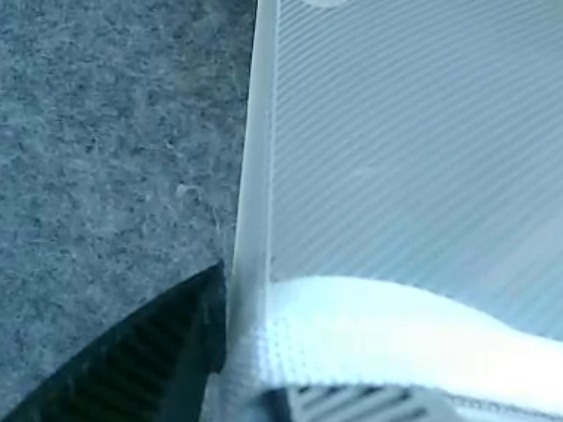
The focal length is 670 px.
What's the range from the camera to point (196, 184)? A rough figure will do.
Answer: Approx. 0.25 m
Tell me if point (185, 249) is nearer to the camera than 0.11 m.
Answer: Nope
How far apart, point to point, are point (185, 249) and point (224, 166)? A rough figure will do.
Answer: Approx. 0.04 m
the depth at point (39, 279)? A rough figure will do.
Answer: Approx. 0.25 m
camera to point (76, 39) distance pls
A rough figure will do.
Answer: Approx. 0.24 m
